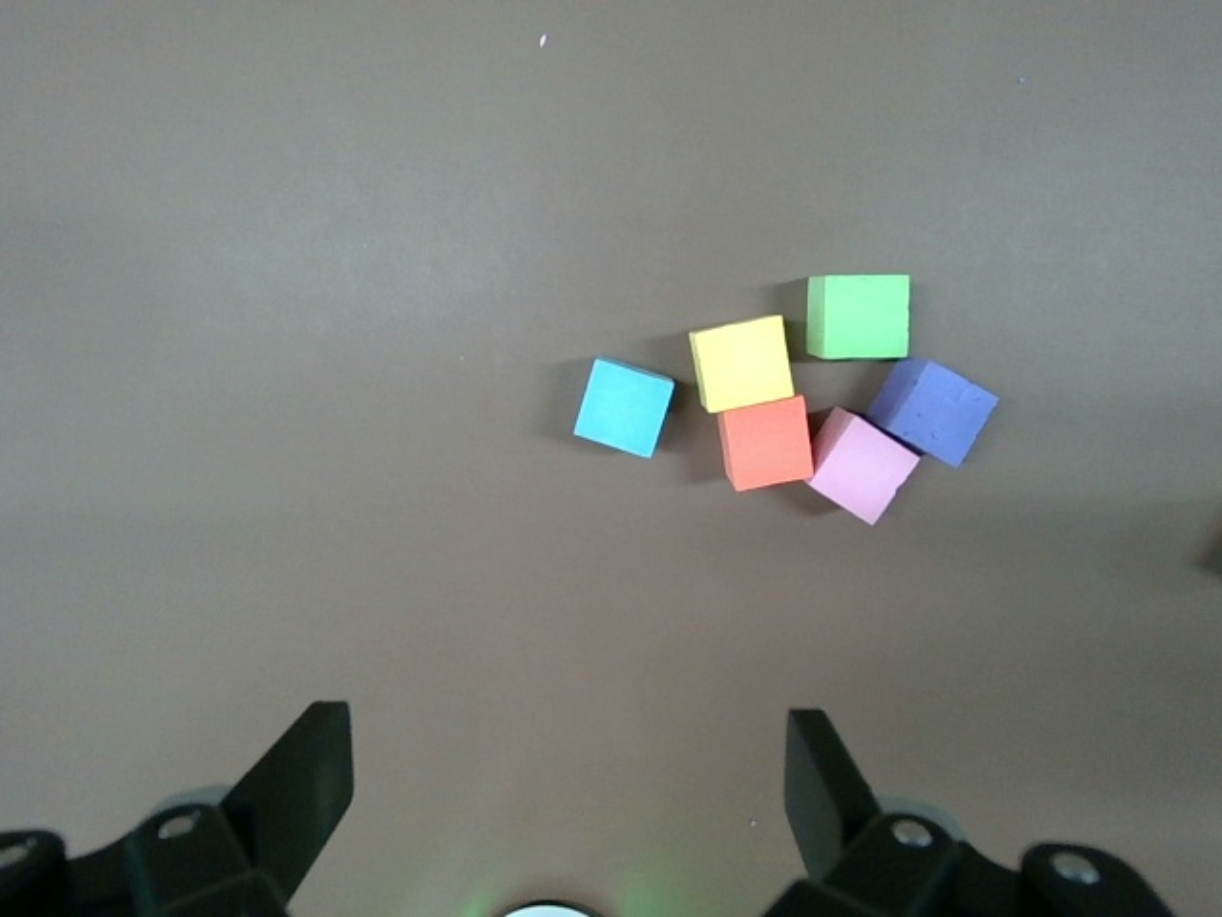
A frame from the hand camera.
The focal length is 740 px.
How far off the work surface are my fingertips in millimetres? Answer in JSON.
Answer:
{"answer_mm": 456}
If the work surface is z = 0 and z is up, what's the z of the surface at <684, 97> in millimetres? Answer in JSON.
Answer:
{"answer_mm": 0}
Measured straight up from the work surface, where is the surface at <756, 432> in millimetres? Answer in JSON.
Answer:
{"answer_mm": 57}
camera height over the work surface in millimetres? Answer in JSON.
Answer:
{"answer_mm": 605}
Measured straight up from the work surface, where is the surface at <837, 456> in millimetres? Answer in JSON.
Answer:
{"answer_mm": 58}
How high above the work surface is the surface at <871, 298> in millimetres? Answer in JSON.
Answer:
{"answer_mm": 58}
